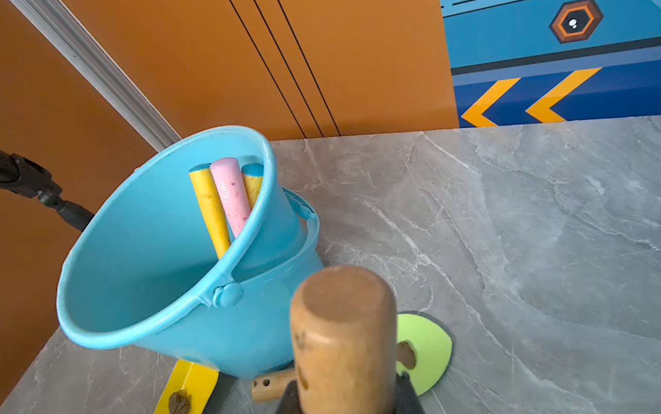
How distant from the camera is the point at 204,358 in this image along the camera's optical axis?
0.30m

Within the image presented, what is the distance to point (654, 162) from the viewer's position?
33.7 cm

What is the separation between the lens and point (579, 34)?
35.4 centimetres

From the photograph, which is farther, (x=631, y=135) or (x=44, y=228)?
(x=44, y=228)

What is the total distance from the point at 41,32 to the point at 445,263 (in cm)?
71.9

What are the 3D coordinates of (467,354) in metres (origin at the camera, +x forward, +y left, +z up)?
(0.308, -0.124, -0.125)

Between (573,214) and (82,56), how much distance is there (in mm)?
784

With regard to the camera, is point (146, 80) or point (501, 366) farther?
point (146, 80)

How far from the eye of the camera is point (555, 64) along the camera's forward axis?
38.5cm

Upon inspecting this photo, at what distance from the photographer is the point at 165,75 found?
0.64 m

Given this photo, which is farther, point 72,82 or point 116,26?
point 72,82

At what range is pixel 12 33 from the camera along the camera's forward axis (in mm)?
569

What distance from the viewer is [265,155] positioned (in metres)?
0.29

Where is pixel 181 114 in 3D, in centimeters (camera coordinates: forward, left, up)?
(71.5, 29.8, 17.4)

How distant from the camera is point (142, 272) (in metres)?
0.38

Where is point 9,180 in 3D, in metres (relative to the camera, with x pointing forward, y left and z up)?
(0.416, 0.362, 0.028)

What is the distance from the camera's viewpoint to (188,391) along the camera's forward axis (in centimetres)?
39.7

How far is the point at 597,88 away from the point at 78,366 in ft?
2.48

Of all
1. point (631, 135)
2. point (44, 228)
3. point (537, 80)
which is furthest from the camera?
point (44, 228)

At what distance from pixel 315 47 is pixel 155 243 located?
0.31 metres

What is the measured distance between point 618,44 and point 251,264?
16.80 inches

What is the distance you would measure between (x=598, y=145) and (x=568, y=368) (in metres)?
0.24

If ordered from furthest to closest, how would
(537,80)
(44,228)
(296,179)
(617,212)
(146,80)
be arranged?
(146,80) > (44,228) > (296,179) > (537,80) > (617,212)
